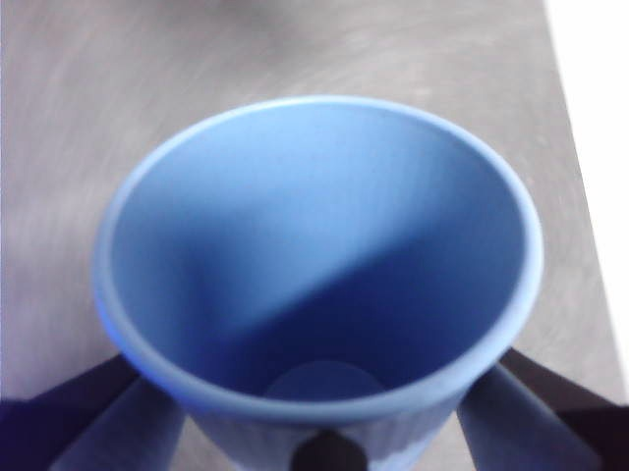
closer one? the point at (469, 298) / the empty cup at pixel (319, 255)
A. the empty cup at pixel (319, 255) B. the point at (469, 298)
B
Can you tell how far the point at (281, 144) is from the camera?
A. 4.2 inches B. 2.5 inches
A
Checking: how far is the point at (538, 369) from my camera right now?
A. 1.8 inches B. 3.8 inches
B
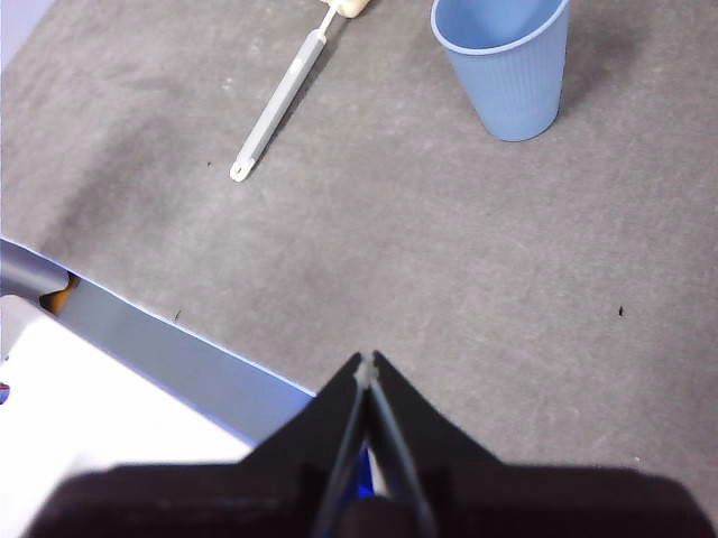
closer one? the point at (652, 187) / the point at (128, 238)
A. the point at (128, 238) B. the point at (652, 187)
B
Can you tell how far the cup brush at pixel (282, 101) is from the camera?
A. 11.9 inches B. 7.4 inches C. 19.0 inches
C
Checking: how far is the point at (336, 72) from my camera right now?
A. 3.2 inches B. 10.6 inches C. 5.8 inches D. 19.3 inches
D
